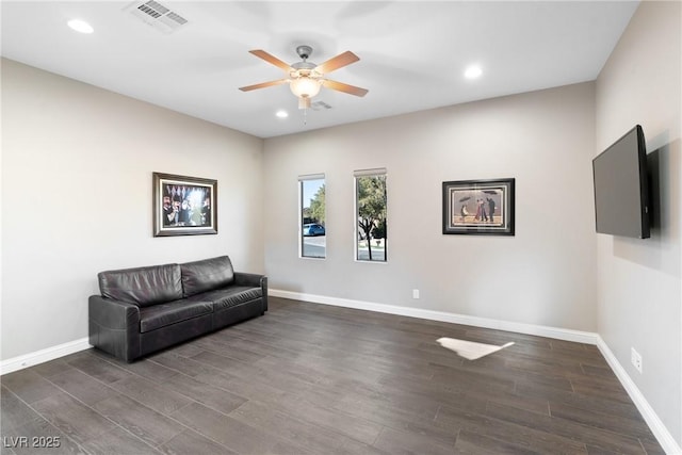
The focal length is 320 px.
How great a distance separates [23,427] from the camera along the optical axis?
2203 mm

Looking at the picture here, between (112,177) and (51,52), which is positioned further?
(112,177)

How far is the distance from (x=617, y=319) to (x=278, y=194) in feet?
16.3

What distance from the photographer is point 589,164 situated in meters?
3.59

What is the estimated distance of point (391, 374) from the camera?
2.94 meters

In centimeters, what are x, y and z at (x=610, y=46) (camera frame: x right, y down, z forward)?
(241, -162, 286)

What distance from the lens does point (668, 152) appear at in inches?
78.6

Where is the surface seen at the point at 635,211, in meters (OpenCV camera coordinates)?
(2.00, -0.11, 2.17)

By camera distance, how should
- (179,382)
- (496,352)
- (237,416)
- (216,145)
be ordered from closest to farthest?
(237,416) < (179,382) < (496,352) < (216,145)

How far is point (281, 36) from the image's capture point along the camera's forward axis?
2727 millimetres

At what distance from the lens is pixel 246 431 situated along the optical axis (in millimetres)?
2176

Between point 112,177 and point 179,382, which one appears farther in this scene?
point 112,177

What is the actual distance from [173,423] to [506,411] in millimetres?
2402

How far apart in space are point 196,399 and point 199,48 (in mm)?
3012

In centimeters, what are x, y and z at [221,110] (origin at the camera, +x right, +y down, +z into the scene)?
(-169, -165, 450)

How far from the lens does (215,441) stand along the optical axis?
2.07 metres

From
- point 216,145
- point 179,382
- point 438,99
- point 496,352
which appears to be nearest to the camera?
point 179,382

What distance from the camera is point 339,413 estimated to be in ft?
7.72

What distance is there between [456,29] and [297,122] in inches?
116

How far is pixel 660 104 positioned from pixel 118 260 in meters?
5.28

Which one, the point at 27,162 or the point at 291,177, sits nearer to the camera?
the point at 27,162

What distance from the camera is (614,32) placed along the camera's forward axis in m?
2.66

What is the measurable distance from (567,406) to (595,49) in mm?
3079
